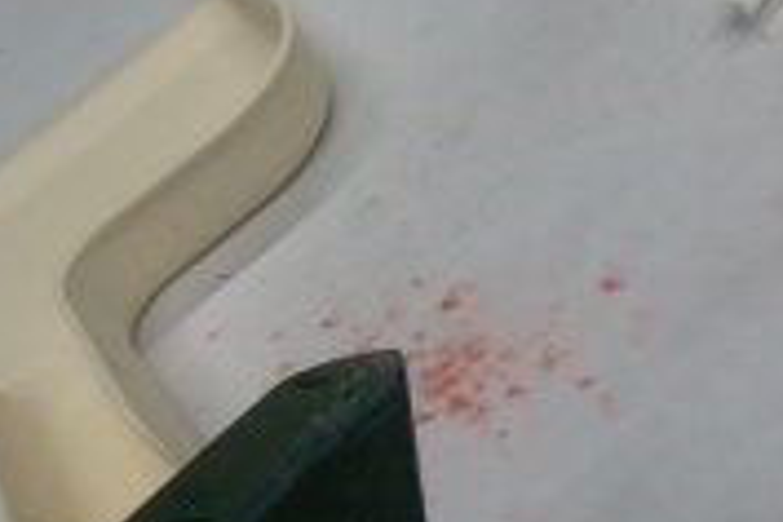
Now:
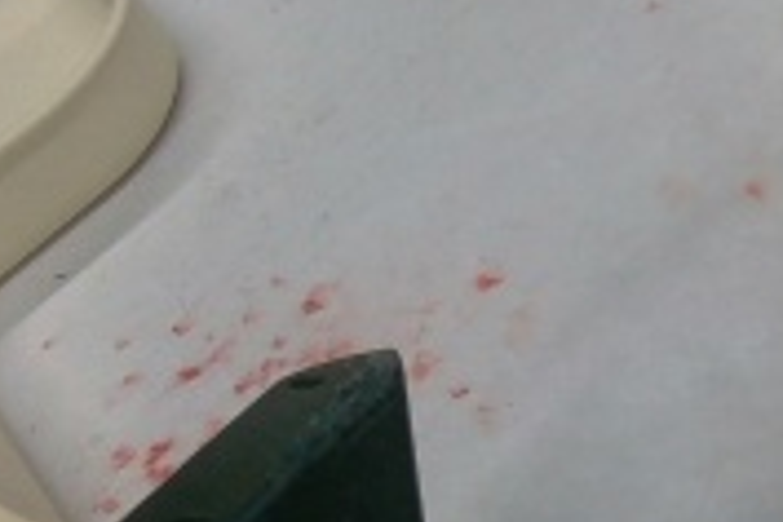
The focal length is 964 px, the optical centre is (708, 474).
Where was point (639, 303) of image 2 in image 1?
[751, 305]
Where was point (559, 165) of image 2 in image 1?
[678, 181]
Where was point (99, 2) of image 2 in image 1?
[262, 34]
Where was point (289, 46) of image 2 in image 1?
[430, 73]
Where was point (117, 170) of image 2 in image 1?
[275, 182]
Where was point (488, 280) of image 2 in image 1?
[612, 283]
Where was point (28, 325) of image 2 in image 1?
[194, 318]
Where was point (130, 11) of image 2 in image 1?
[294, 40]
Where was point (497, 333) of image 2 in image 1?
[620, 331]
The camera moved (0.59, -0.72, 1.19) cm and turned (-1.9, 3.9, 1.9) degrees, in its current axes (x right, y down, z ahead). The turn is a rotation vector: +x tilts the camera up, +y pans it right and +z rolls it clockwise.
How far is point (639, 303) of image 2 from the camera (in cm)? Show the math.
Same point in image 1: (751, 305)
Lens distortion: small
Without the rotation = (751, 305) rotated by (1.9, -3.9, -1.9) degrees = (679, 272)
Parallax in x = 679 - 639 = 40 px
Pixels from centre = 679 - 708 = -29 px
Depth = (focal length * move right - pixels from centre * move ahead) / parallax = (964 * 0.59 - (-29) * 1.19) / 40 = (568.76 - (-34.51)) / 40 = 603.27 / 40 = 15.1 cm
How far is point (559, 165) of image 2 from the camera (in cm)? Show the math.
Same point in image 1: (678, 181)
Lens distortion: small
Without the rotation = (678, 181) rotated by (1.9, -3.9, -1.9) degrees = (601, 146)
Parallax in x = 601 - 559 = 42 px
Pixels from centre = 601 - 708 = -107 px
Depth = (focal length * move right - pixels from centre * move ahead) / parallax = (964 * 0.59 - (-107) * 1.19) / 42 = (568.76 - (-127.33)) / 42 = 696.09 / 42 = 16.6 cm
